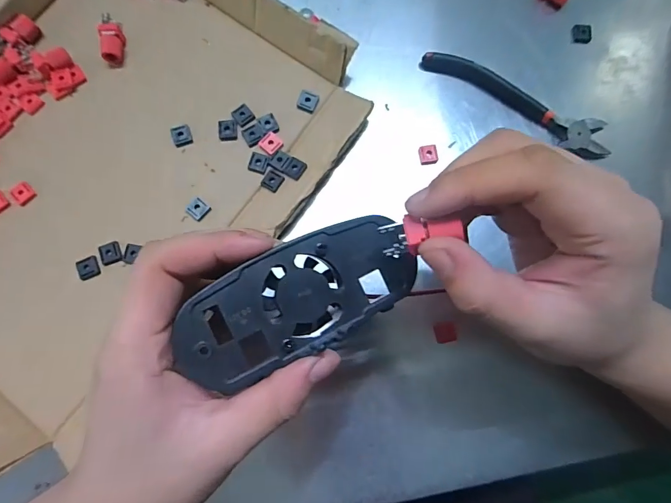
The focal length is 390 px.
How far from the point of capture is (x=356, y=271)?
0.598ft

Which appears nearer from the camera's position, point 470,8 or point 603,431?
point 603,431

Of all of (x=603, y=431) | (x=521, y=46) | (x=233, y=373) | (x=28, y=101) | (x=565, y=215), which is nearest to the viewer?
(x=565, y=215)

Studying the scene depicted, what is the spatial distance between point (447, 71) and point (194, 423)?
28.9 cm

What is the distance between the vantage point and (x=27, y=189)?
277mm

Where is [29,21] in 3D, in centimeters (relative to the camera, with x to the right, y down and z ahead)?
(-22.5, -16.9, 28.7)

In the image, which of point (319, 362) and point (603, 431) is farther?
point (603, 431)

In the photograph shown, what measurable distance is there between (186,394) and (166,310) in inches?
1.47

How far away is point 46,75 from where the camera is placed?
0.283 m

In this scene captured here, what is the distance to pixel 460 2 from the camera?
31.7cm

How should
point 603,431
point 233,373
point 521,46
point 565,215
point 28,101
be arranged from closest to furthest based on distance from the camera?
point 565,215 < point 233,373 < point 603,431 < point 28,101 < point 521,46

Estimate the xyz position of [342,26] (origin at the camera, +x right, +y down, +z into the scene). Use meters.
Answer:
(0.005, -0.179, 0.310)

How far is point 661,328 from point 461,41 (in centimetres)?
24.8

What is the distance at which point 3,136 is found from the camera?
281 mm

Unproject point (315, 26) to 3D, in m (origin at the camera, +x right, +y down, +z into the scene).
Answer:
(-0.014, -0.155, 0.270)

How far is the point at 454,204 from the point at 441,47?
22.4 cm

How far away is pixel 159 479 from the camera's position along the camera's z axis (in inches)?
6.05

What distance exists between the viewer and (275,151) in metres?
0.280

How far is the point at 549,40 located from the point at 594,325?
27.1 centimetres

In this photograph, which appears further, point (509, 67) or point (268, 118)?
point (509, 67)

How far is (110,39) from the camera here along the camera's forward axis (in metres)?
0.285

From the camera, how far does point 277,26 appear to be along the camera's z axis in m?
0.284

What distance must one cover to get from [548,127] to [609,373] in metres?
0.188
